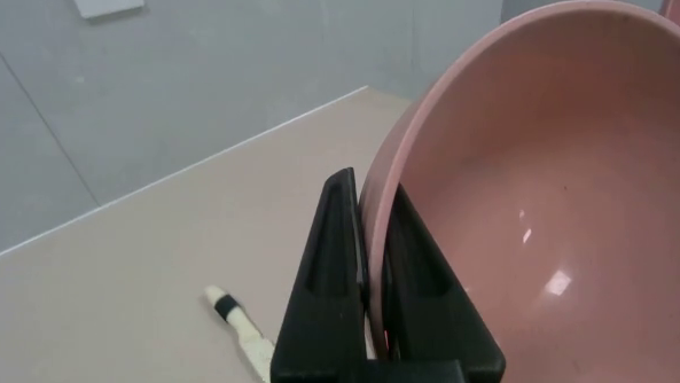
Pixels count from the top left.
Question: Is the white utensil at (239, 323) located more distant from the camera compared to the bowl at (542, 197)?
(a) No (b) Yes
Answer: (b) Yes

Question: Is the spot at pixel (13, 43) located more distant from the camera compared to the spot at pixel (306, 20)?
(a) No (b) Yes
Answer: (a) No

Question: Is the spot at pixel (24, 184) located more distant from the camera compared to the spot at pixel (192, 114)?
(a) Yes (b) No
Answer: (b) No

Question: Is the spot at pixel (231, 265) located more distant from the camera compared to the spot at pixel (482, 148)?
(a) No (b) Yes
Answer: (b) Yes

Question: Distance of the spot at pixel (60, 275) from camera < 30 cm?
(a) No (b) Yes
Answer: (a) No

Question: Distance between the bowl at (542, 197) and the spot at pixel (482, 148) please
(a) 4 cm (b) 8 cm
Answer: (a) 4 cm

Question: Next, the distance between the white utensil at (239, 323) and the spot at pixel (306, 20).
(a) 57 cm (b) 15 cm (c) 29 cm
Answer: (a) 57 cm

